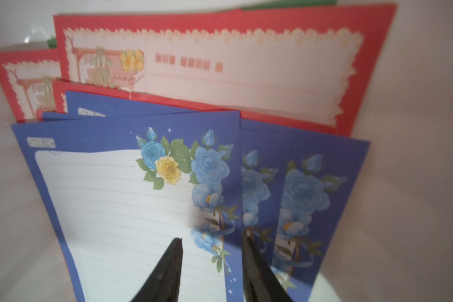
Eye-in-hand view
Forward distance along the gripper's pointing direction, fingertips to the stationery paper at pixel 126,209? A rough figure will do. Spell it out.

one inch

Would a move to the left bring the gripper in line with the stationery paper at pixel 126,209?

yes

